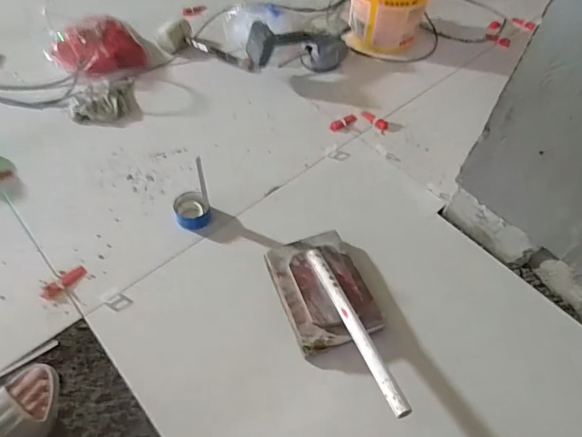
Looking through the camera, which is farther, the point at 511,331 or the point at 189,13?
the point at 189,13

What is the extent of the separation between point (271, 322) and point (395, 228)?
1.077ft

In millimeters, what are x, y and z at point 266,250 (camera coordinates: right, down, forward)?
(-50, 66, 883)

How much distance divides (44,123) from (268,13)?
2.304ft

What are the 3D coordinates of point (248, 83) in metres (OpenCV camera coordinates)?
(-0.120, -0.380, 1.216)

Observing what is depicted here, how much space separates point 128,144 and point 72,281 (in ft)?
1.27

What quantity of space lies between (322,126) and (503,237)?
0.51 m

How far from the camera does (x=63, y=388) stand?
2.407 feet

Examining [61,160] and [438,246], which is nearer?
[438,246]

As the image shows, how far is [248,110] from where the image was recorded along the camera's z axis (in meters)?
1.17

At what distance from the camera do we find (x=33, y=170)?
103.8 centimetres

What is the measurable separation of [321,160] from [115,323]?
0.59m

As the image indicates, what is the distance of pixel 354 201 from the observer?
0.96 meters

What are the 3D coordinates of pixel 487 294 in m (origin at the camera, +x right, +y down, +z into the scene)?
(0.389, 0.150, 0.858)

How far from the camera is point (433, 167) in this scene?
1.06 m

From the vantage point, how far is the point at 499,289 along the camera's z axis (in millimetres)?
861

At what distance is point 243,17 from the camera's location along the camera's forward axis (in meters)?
1.25

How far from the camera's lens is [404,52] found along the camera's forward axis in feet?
4.36

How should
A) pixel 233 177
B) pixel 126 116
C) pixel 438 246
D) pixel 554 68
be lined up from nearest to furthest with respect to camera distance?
pixel 554 68, pixel 438 246, pixel 233 177, pixel 126 116

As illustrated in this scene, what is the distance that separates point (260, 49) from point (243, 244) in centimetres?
56.2

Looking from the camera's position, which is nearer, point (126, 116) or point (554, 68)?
point (554, 68)

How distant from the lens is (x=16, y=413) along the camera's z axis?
681mm

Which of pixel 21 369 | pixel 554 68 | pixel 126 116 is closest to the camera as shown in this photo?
pixel 554 68
